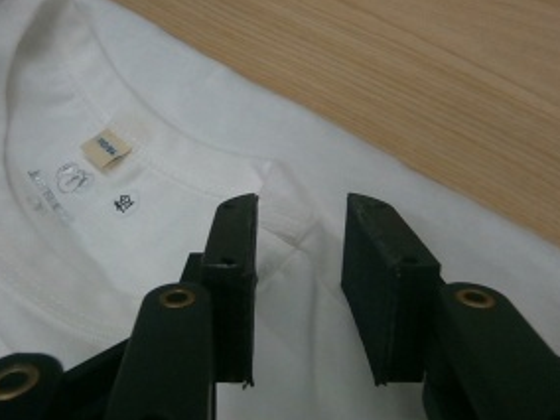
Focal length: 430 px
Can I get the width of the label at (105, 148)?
approximately 0.5 inches

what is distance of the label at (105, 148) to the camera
approximately 5.9 inches

